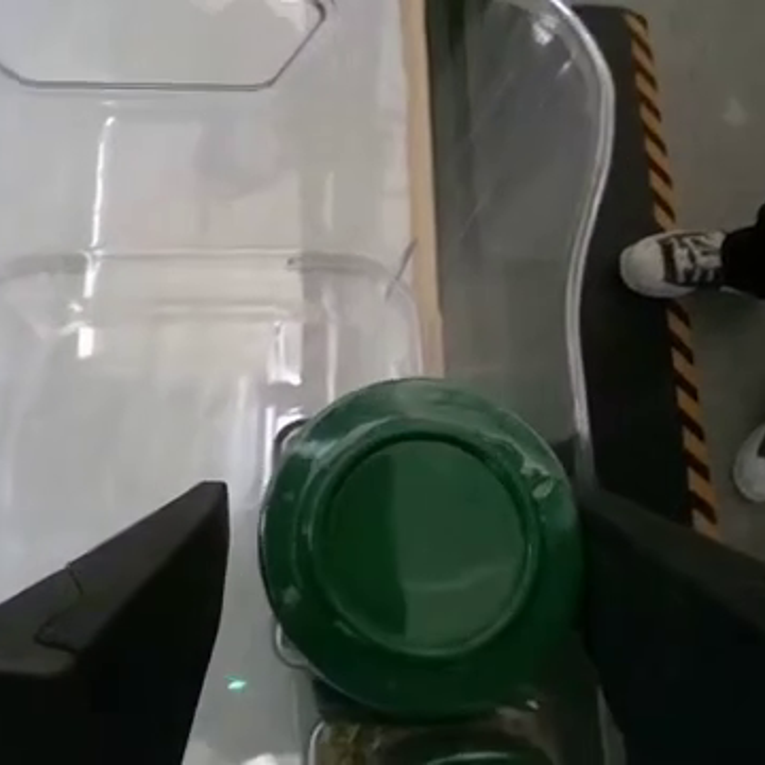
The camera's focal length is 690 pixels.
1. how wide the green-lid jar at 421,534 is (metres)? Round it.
Roughly 0.04 m.
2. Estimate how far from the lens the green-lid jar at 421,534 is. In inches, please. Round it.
Somewhere near 4 in.
